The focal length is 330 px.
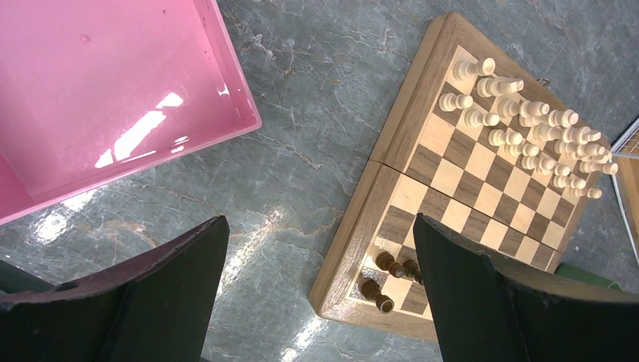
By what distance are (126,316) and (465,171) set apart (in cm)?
29.8

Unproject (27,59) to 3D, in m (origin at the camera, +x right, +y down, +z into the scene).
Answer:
(-0.179, -0.073, 0.194)

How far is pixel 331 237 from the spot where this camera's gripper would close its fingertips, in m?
0.153

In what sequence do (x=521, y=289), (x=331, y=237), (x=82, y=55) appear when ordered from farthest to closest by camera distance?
(x=331, y=237)
(x=82, y=55)
(x=521, y=289)

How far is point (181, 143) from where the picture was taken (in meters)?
0.234

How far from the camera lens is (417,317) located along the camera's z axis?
12.75 inches

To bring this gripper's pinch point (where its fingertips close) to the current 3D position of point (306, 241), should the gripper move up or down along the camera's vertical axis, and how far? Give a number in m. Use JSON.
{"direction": "down", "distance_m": 0.035}

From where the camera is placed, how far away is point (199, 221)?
9.92 inches

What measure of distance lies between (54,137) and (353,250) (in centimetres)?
22.7

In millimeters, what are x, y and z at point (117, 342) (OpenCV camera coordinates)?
(-44, 35, 69)

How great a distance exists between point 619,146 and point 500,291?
492mm

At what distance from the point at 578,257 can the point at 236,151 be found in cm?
48.6

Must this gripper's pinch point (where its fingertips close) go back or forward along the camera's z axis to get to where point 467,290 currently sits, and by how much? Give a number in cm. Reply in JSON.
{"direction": "back", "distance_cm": 5.4}

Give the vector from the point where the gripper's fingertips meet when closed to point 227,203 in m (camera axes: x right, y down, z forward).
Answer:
(-0.075, -0.002, 0.108)

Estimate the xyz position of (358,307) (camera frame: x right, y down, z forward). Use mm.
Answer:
(30, 114, 293)

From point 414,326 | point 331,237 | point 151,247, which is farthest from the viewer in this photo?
point 414,326

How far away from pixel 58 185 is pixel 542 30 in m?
0.460

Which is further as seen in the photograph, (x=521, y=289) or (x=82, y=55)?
(x=82, y=55)

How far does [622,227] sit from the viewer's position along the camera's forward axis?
0.479 metres

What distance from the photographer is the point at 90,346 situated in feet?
0.201

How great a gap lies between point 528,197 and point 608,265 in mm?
270

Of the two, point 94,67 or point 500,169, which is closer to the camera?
point 94,67

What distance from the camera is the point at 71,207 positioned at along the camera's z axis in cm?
21.9

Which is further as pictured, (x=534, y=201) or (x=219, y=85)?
(x=534, y=201)

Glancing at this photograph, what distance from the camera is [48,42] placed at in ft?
0.643

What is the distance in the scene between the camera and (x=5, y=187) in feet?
0.614

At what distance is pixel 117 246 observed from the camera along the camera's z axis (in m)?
0.234
